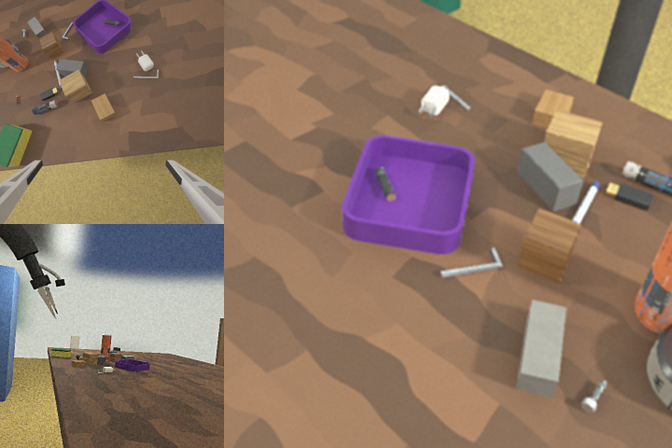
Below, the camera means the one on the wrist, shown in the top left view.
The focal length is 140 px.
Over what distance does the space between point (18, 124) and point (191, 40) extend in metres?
0.485

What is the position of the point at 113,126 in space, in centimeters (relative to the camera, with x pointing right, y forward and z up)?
(0.1, 31.3, -3.2)

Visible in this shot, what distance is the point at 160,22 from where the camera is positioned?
0.364 metres

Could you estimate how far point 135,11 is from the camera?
389mm

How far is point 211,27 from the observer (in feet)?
1.104

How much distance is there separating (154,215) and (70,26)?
43.35 inches

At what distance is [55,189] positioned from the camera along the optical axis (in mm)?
1033

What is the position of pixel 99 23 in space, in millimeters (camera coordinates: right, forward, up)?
(-39, 396, 261)

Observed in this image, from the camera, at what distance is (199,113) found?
0.292 metres

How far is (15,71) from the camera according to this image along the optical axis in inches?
15.56

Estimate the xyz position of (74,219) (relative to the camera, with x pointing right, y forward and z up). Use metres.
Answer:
(-0.267, 0.963, -0.738)

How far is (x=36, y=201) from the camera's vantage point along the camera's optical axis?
1.033 m

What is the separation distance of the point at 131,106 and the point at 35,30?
1.247 feet

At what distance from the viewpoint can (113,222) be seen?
925mm

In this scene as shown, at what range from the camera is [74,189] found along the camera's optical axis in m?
1.013
